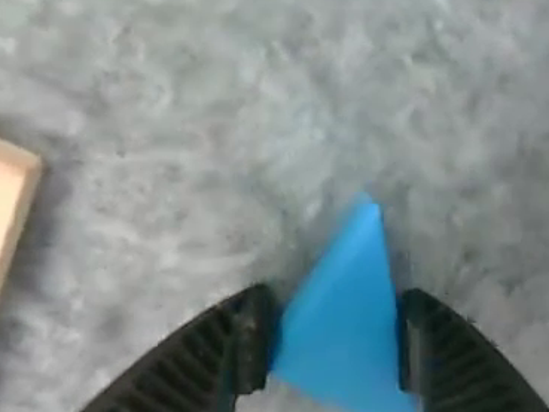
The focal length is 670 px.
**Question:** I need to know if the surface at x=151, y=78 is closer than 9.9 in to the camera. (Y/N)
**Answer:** Y.

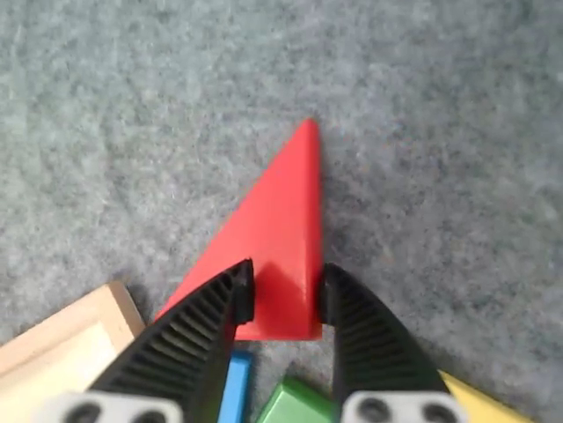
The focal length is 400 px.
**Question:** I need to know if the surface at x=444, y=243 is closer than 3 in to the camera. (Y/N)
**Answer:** N.

